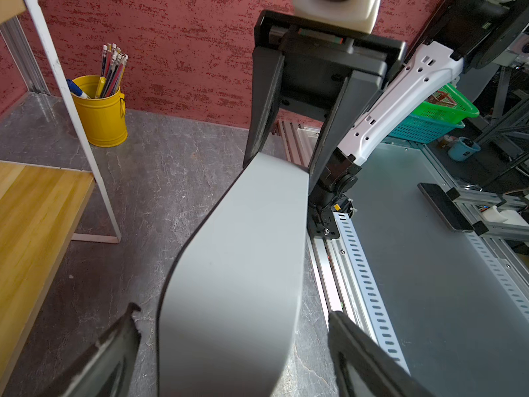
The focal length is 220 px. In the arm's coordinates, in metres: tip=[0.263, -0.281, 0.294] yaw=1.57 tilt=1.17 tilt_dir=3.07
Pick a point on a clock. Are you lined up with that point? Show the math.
Clock: at (236, 274)
Where the gripper would land, going straight down: (232, 322)
Error right in the image ≈ -0.005 m
Error up in the image ≈ 0.004 m
Image right, in the arm's axes = (cos(yaw), sin(yaw)) = (cos(1.57), sin(1.57)) = (0.001, 1.000)
Image up, in the arm's axes = (-sin(yaw), cos(yaw)) = (-1.000, 0.001)
Move = error right · image right + error up · image up = -0.005 · (0.001, 1.000) + 0.004 · (-1.000, 0.001) = (-0.004, -0.005) m
Target = tip + move = (0.263, -0.281) + (-0.004, -0.005) = (0.259, -0.286) m
Distance to move = √((-0.004)² + (-0.005)²) = 0.006 m
Lined up (within 0.02 m)? 0.006 < 0.02, so yes
